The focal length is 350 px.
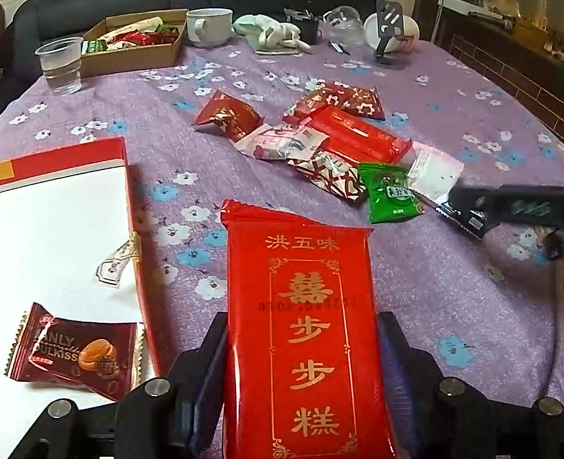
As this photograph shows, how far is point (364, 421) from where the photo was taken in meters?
0.09

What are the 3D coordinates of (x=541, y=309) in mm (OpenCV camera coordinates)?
(196, 61, 204)

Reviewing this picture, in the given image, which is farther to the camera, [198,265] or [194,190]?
[194,190]

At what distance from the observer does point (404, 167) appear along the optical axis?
0.30 metres

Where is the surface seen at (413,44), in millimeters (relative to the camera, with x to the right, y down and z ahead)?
(279, -403, 635)

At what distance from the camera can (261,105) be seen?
38.9 centimetres

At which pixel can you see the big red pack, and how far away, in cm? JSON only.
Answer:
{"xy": [307, 346], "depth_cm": 10.4}

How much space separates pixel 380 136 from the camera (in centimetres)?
31.1

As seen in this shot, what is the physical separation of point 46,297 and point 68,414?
0.15 meters

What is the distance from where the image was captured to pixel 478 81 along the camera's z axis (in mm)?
555

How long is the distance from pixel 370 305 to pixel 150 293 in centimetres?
13.9

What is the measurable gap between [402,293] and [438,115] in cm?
32.8

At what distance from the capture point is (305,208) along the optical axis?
0.27m

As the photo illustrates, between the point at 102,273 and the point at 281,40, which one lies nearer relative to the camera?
the point at 102,273

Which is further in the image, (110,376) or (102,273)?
(102,273)

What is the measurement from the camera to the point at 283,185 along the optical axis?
28.9 centimetres

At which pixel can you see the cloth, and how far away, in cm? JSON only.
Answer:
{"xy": [462, 289], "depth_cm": 21.6}

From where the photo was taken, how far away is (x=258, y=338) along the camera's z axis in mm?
104

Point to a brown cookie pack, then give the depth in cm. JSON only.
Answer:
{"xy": [77, 354], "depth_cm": 14.7}

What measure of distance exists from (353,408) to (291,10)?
4.792ft
